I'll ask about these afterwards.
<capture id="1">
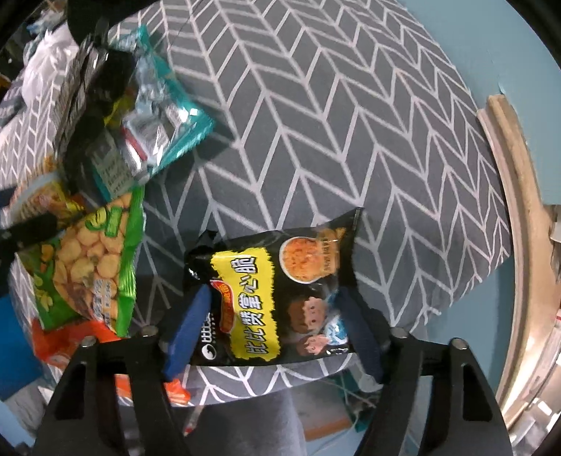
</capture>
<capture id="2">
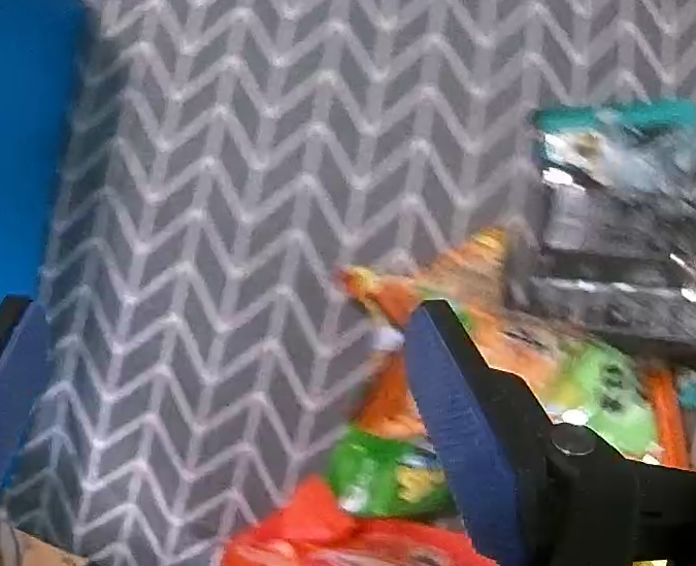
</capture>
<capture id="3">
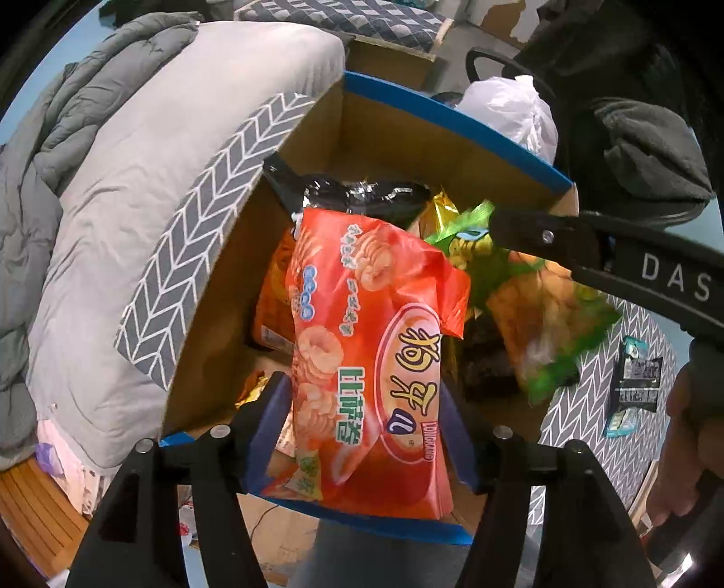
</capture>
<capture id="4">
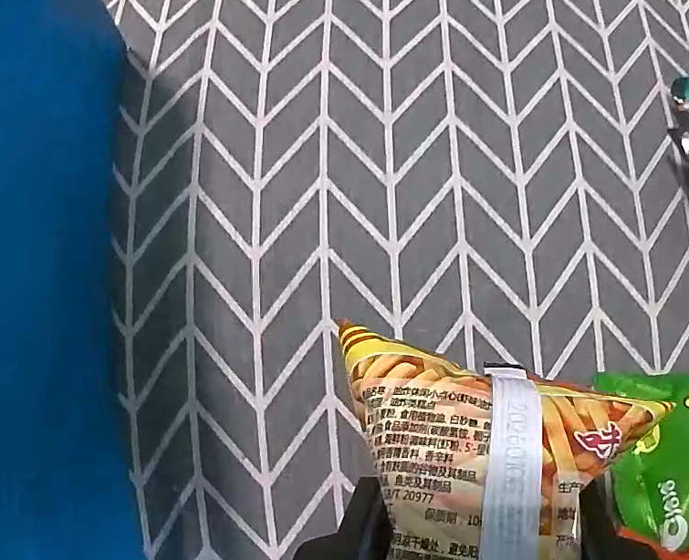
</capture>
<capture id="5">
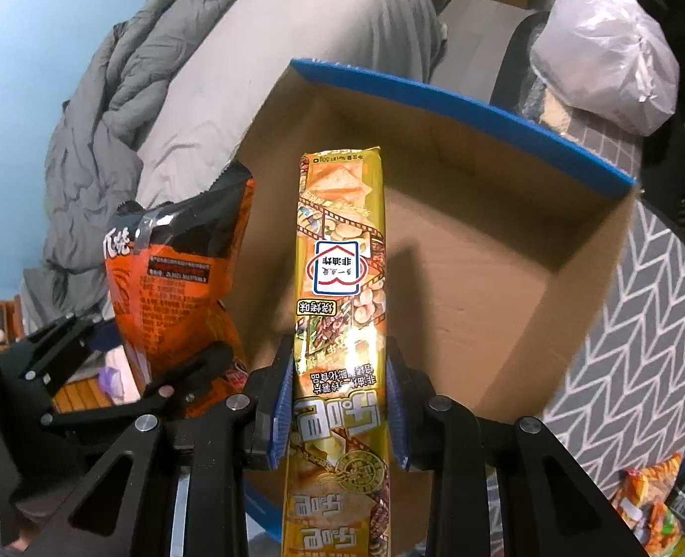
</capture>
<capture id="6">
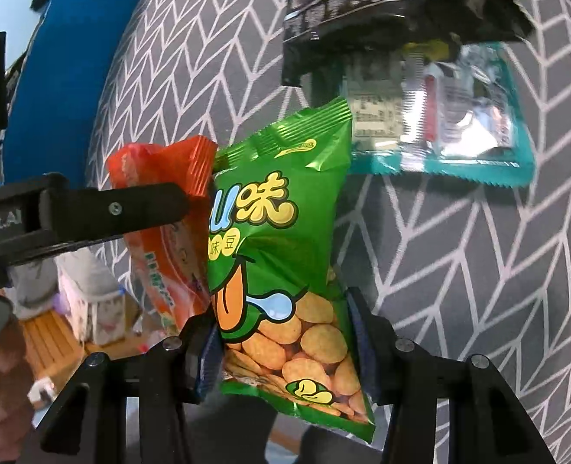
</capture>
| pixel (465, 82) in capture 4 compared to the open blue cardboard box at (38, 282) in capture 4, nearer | the open blue cardboard box at (38, 282) in capture 4 |
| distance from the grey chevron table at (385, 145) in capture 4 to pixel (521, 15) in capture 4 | 10 centimeters |
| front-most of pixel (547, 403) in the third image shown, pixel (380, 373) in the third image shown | pixel (380, 373) in the third image shown |
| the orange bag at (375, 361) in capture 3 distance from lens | 11 centimeters |
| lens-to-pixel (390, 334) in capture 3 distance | 11 centimeters |
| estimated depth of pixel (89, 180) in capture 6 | 24 centimeters |
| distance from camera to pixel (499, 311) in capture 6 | 9 centimeters |
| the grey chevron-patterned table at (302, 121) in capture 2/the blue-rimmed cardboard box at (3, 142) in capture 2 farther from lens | the grey chevron-patterned table |
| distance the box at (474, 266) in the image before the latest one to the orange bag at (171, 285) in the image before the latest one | 20 centimeters |
